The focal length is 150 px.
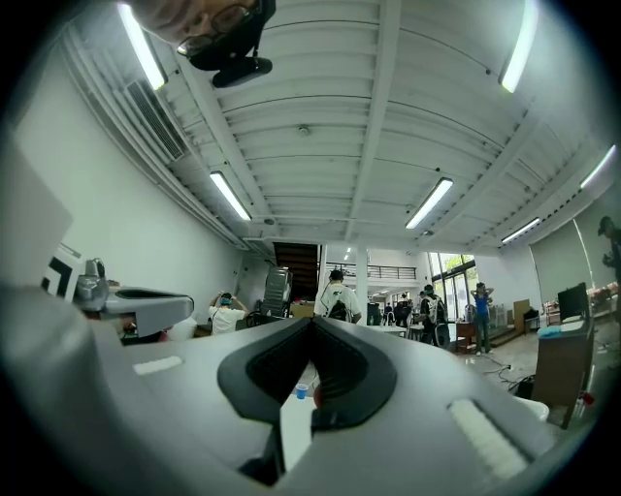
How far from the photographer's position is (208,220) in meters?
2.604

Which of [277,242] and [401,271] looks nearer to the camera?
[277,242]

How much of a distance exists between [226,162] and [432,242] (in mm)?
4661

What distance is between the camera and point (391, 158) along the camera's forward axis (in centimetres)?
152.1

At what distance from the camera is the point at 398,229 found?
2.954 meters

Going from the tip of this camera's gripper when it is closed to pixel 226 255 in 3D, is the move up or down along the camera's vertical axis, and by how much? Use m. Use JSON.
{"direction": "down", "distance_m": 0.211}

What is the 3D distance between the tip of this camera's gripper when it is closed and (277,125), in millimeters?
1864

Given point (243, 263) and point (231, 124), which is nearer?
point (231, 124)

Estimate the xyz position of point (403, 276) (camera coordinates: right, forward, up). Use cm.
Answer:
(351.6, 521.2, -122.3)

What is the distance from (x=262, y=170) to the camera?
1.915m

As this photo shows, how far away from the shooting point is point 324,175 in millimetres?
1952

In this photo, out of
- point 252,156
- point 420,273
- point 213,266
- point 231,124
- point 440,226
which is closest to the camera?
point 231,124

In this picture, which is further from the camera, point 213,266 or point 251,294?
point 251,294

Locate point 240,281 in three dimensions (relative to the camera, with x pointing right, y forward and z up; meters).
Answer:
(-2.351, 4.275, -1.133)

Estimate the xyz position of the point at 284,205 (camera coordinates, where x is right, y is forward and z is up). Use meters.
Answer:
(-0.559, 2.682, 0.758)

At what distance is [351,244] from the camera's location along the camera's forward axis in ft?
10.983

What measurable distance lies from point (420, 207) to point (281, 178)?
2107 mm

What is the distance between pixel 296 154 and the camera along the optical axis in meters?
1.659

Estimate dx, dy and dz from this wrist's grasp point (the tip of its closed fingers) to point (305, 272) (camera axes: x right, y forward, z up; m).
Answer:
(-0.272, 4.297, -0.771)

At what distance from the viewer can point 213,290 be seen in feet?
10.605

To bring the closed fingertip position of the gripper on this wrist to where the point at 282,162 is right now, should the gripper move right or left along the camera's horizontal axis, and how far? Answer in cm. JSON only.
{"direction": "left", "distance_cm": 41.5}

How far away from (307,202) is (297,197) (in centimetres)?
21.8

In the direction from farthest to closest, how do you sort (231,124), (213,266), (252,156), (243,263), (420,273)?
1. (420,273)
2. (243,263)
3. (213,266)
4. (252,156)
5. (231,124)

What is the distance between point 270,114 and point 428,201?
2198 mm

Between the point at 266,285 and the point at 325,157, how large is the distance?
292.7 centimetres

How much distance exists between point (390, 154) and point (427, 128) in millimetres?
525

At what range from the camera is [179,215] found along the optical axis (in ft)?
7.209
